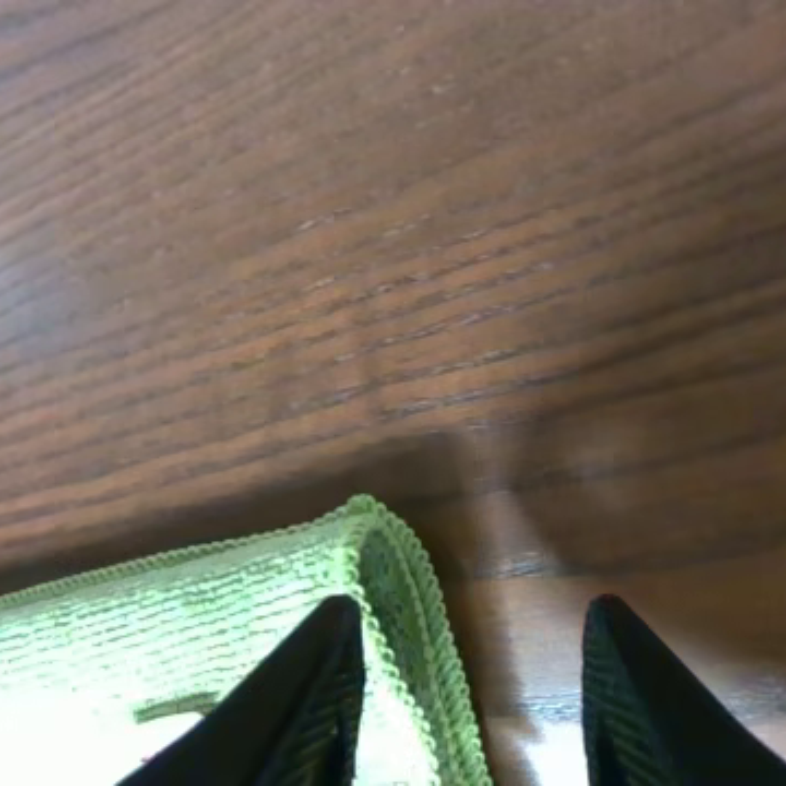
sideways and vertical correction to aim the gripper at the cloth located at x=9, y=688? No need to be exact. Reply in plain English. The planar move that aligns the end effector with the cloth located at x=9, y=688 is 9 cm to the left and 4 cm down.
